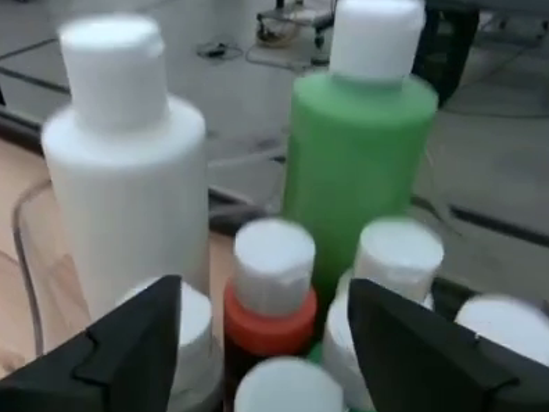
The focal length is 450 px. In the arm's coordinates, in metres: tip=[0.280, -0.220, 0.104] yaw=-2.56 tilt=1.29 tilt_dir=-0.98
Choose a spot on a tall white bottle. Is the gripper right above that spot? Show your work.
Tall white bottle: pixel (125, 175)
Spot straight below the gripper: (266, 348)
Offset right in the image ≈ -0.037 m
Offset up in the image ≈ 0.026 m
Image right, in the arm's axes = (cos(yaw), sin(yaw)) = (cos(-2.56), sin(-2.56)) = (-0.836, -0.549)
Image up, in the arm's axes = (-sin(yaw), cos(yaw)) = (0.549, -0.836)
Move = offset right × image right + offset up × image up = -0.037 × (-0.836, -0.549) + 0.026 × (0.549, -0.836) = (0.045, -0.001) m
Target = tip + move = (0.280, -0.220) + (0.045, -0.001) = (0.325, -0.221) m
Length of the move = √(0.045² + (-0.001)²) = 0.045 m
Lined up (within 0.02 m)? 0.045 ≥ 0.02, so no
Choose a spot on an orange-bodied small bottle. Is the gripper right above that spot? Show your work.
Orange-bodied small bottle: pixel (269, 300)
Spot straight below the gripper: (266, 348)
Offset right in the image ≈ 0.003 m
Offset up in the image ≈ 0.026 m
Image right, in the arm's axes = (cos(yaw), sin(yaw)) = (cos(-2.56), sin(-2.56)) = (-0.836, -0.549)
Image up, in the arm's axes = (-sin(yaw), cos(yaw)) = (0.549, -0.836)
Move = offset right × image right + offset up × image up = 0.003 × (-0.836, -0.549) + 0.026 × (0.549, -0.836) = (0.012, -0.023) m
Target = tip + move = (0.280, -0.220) + (0.012, -0.023) = (0.292, -0.243) m
Length of the move = √(0.012² + (-0.023)²) = 0.026 m
Lined up (within 0.02 m)? 0.026 ≥ 0.02, so no
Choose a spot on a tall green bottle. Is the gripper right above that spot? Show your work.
Tall green bottle: pixel (356, 147)
Spot straight below the gripper: (266, 348)
Offset right in the image ≈ 0.032 m
Offset up in the image ≈ 0.054 m
Image right, in the arm's axes = (cos(yaw), sin(yaw)) = (cos(-2.56), sin(-2.56)) = (-0.836, -0.549)
Image up, in the arm's axes = (-sin(yaw), cos(yaw)) = (0.549, -0.836)
Move = offset right × image right + offset up × image up = 0.032 × (-0.836, -0.549) + 0.054 × (0.549, -0.836) = (0.003, -0.063) m
Target = tip + move = (0.280, -0.220) + (0.003, -0.063) = (0.283, -0.283) m
Length of the move = √(0.003² + (-0.063)²) = 0.063 m
Lined up (within 0.02 m)? 0.063 ≥ 0.02, so no
